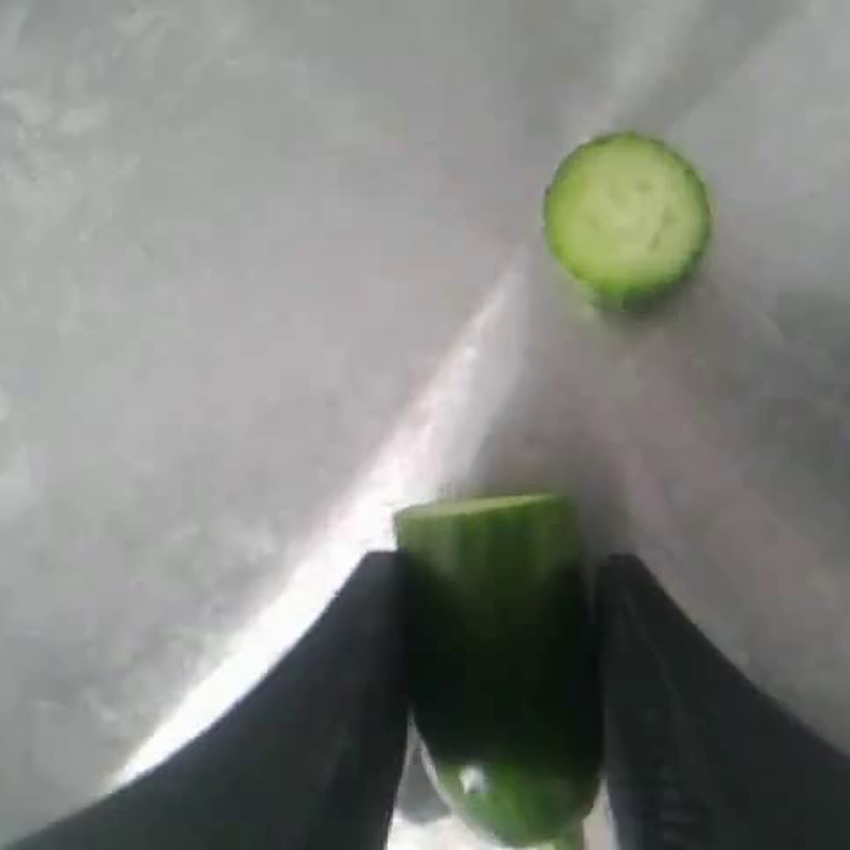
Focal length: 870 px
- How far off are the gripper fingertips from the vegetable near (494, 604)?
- 0.012 m
